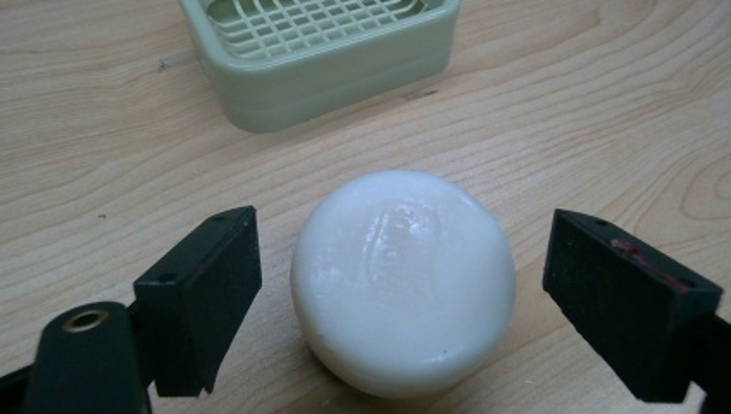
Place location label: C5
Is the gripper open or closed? The gripper is open.
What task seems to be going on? Picking up the round white object
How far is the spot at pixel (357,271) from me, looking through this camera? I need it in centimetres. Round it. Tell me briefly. 10 cm from the camera.
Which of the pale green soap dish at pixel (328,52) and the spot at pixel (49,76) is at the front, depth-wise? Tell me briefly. The pale green soap dish at pixel (328,52), it seems.
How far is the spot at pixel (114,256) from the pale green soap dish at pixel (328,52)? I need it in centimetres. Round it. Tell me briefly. Approximately 11 cm.
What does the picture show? A round white object, resembling a bar of soap, sits on a light wood-grain surface between two black gripper jaws, with a pale green slotted container behind it.
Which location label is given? The location label is C5.
